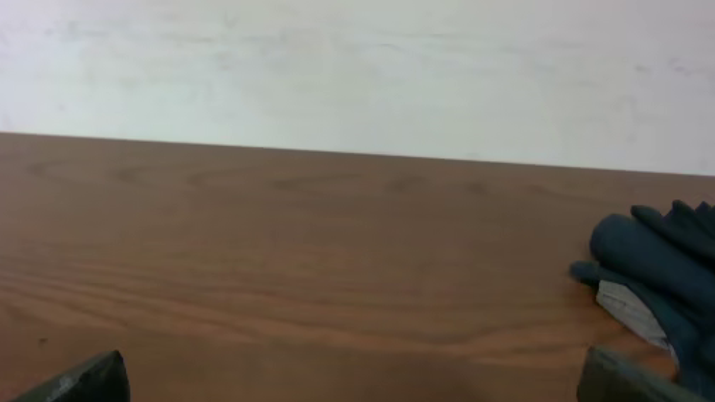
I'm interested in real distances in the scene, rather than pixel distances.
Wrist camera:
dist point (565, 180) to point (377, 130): 242 mm.
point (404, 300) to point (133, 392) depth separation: 87 mm.
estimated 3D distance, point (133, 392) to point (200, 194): 262 mm.
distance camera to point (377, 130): 602 mm.
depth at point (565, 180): 570 mm.
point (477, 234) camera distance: 456 mm.
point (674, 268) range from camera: 355 mm.
